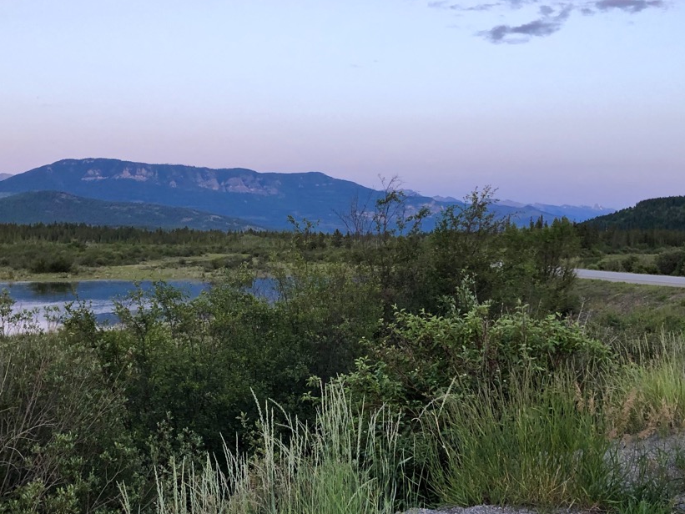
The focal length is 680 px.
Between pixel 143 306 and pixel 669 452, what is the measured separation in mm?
6753

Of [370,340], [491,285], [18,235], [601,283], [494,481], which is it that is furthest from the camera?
[18,235]

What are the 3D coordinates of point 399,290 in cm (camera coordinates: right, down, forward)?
(121, 73, 1446)

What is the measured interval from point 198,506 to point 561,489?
95.2 inches

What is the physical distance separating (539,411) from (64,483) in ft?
11.7

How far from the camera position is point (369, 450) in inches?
191

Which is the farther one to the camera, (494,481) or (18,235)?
(18,235)

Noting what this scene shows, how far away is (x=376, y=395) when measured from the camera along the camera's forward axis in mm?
7097

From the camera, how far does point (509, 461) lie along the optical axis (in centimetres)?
484

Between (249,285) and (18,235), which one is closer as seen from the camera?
(249,285)

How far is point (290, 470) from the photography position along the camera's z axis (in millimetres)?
4182

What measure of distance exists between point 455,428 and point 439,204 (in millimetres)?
11486

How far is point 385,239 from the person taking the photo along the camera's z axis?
49.6 ft

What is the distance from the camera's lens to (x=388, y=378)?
7.12 m

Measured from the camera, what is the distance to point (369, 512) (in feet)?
12.5

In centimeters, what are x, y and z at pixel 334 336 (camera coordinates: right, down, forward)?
(-12, 123, 1037)

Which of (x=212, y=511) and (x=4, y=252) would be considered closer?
(x=212, y=511)

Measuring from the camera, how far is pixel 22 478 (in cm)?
480

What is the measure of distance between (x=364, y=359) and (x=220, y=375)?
1.82 m

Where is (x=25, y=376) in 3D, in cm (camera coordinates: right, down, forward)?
(-245, 93, 529)

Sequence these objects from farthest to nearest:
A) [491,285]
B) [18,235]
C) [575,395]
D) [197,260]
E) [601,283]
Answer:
[18,235], [197,260], [601,283], [491,285], [575,395]

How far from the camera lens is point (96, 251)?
55.3m

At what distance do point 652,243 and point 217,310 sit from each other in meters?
44.1
